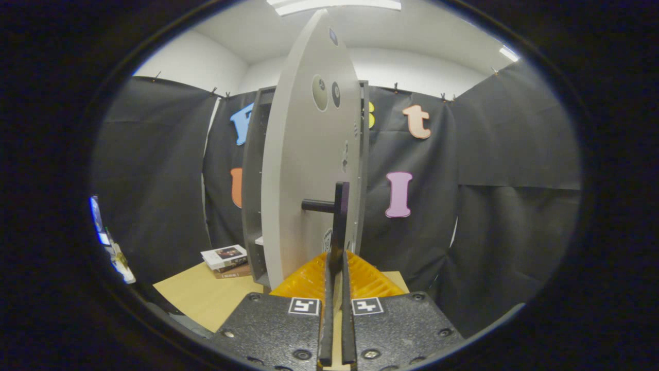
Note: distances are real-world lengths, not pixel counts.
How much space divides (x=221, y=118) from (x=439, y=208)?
1.785m

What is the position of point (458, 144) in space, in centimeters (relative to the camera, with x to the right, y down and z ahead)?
(85.2, -37.7, 87.2)

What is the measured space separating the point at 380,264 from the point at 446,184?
2.499 ft

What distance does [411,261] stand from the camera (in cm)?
101.8

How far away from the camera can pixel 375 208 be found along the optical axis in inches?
39.31

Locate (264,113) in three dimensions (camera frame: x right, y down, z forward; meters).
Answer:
(-0.265, -0.345, 0.537)

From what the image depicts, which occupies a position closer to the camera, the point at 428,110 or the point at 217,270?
the point at 217,270

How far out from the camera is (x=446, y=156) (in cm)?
91.6

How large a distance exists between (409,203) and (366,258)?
50.5 cm

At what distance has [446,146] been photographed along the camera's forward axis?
35.82 inches

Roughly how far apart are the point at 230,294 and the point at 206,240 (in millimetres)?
722

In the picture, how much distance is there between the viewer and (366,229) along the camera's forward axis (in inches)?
40.06

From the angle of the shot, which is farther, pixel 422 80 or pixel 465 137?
pixel 422 80

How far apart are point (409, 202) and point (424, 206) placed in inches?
4.48

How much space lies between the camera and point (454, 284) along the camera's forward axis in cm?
77.8

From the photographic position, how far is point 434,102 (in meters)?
0.880

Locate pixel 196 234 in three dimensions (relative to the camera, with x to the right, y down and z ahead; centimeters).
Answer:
(-102.8, 36.5, 91.4)

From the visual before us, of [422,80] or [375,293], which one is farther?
[422,80]

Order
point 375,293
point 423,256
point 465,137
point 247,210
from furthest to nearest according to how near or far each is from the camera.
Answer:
point 423,256, point 465,137, point 247,210, point 375,293

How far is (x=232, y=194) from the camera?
100.3 centimetres

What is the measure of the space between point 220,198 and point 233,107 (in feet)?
2.667

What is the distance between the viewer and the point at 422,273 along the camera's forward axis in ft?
3.324

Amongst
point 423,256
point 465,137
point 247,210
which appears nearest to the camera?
point 247,210
